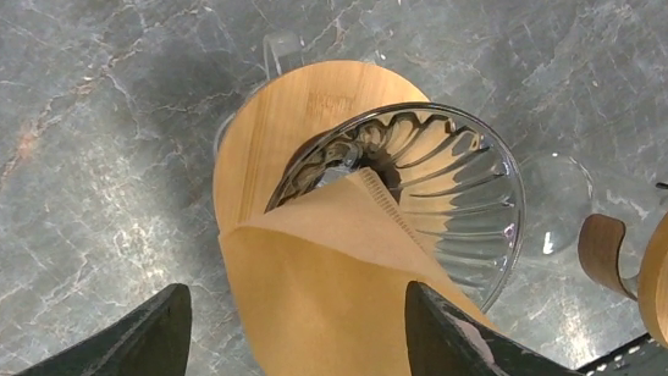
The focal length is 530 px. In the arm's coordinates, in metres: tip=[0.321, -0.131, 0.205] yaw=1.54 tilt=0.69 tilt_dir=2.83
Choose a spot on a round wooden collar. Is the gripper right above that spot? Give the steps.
Round wooden collar: at (327, 90)
Going straight down, the gripper lands at: (249, 221)
Offset right in the image ≈ 0.037 m
Offset up in the image ≈ 0.058 m
Image right, in the arm's axes = (cos(yaw), sin(yaw)) = (cos(1.54), sin(1.54)) = (0.031, 1.000)
Image up, in the arm's axes = (-sin(yaw), cos(yaw)) = (-1.000, 0.031)
Move = offset right * image right + offset up * image up = 0.037 * (0.031, 1.000) + 0.058 * (-1.000, 0.031) = (-0.057, 0.039) m
New position = tip + move = (0.321, -0.131) + (-0.057, 0.039) = (0.264, -0.092) m
Distance to move = sqrt((-0.057)^2 + 0.039^2) = 0.069 m
Lined up (within 0.02 m)? 0.069 >= 0.02, so no
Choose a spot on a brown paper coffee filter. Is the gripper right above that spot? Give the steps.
Brown paper coffee filter: at (307, 322)
Going straight down, the gripper lands at: (249, 221)
Offset right in the image ≈ 0.011 m
Offset up in the image ≈ -0.023 m
Image right, in the arm's axes = (cos(yaw), sin(yaw)) = (cos(1.54), sin(1.54)) = (0.031, 1.000)
Image up, in the arm's axes = (-sin(yaw), cos(yaw)) = (-1.000, 0.031)
Move = offset right * image right + offset up * image up = 0.011 * (0.031, 1.000) + (-0.023) * (-1.000, 0.031) = (0.023, 0.010) m
New position = tip + move = (0.321, -0.131) + (0.023, 0.010) = (0.344, -0.121) m
Distance to move = sqrt(0.023^2 + 0.010^2) = 0.025 m
Lined up (within 0.02 m)? 0.025 >= 0.02, so no
